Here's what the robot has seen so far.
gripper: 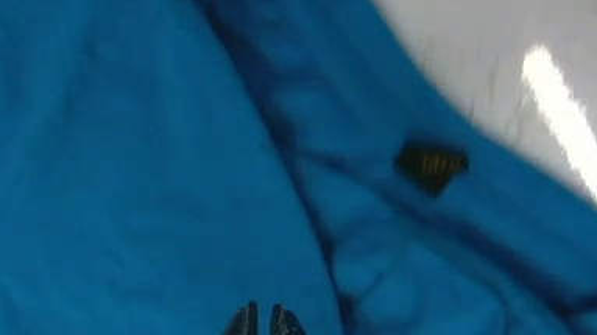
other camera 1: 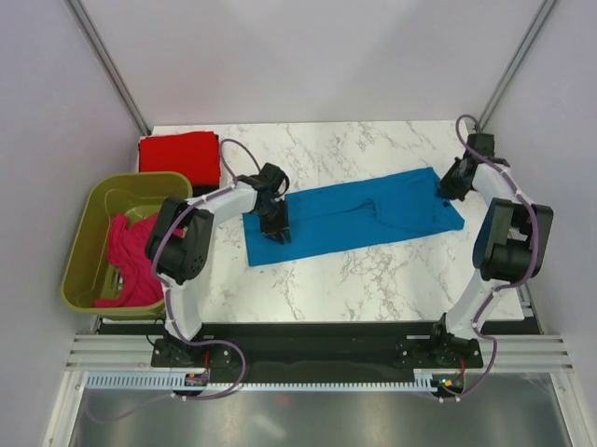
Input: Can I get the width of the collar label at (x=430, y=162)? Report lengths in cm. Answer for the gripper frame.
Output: 1.7
